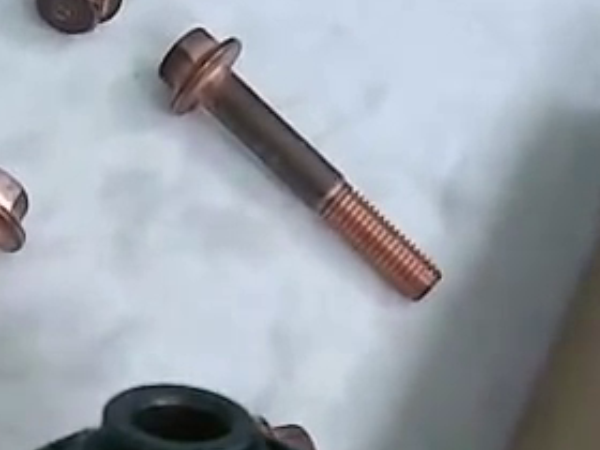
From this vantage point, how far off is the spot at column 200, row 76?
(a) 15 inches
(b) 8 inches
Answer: (b)
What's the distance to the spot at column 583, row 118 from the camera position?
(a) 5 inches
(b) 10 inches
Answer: (b)
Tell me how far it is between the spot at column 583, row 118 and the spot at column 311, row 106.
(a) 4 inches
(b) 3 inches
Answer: (b)
